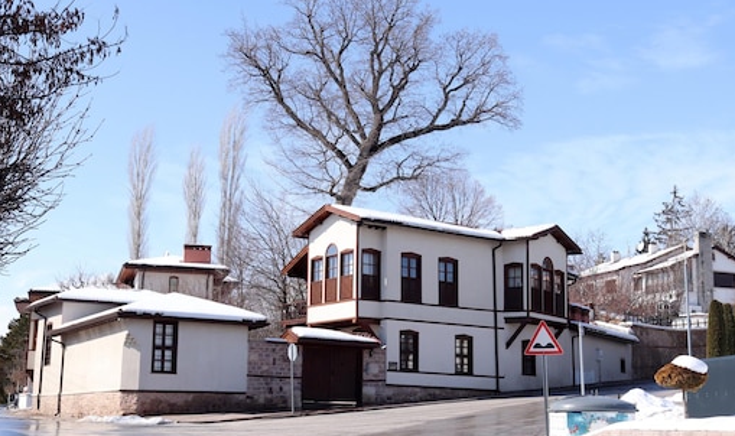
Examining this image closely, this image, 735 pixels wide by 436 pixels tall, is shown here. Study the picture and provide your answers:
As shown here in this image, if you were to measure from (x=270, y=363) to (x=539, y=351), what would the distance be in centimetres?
1653

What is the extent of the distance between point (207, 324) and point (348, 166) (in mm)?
16924

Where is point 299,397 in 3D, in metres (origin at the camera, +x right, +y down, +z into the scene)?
(-2.26, 5.99, 33.22)

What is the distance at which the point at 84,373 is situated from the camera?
3471cm

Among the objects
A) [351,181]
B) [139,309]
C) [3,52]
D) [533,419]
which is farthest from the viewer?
[351,181]

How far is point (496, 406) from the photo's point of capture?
98.4 feet

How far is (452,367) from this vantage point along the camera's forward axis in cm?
3720

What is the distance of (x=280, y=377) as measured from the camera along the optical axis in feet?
109

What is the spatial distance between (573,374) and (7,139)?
33144 mm

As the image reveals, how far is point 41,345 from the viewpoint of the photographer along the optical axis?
41998 mm

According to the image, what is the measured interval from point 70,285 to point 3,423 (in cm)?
3843

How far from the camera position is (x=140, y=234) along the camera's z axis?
5556cm

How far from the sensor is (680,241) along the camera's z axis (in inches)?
3050

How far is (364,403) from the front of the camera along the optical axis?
34.2 m

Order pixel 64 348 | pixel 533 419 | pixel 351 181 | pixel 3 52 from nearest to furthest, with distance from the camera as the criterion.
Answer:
pixel 3 52 < pixel 533 419 < pixel 64 348 < pixel 351 181

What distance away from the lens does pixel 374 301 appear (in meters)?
36.0

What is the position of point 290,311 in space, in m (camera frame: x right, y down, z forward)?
(-3.84, 4.68, 50.11)

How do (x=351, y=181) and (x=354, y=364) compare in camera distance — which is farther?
(x=351, y=181)

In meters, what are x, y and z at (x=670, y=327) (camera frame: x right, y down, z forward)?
(16.01, 5.76, 51.98)

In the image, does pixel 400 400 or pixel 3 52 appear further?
pixel 400 400

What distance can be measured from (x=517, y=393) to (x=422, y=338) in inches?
175

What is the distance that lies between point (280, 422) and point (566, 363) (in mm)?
16587

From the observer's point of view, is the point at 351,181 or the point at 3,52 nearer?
the point at 3,52
